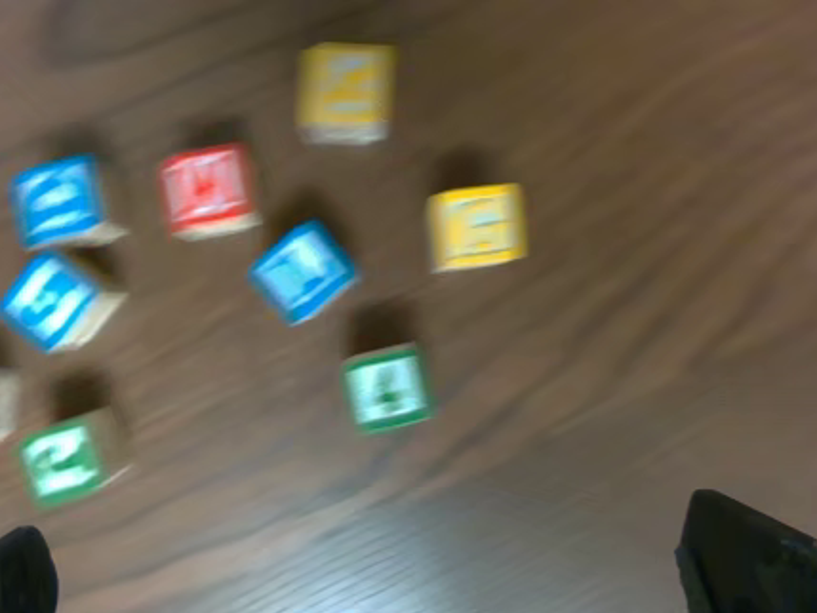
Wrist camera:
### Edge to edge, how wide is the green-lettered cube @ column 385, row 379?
32 mm or so.

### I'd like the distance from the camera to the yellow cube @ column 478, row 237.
It's about 252 mm away.

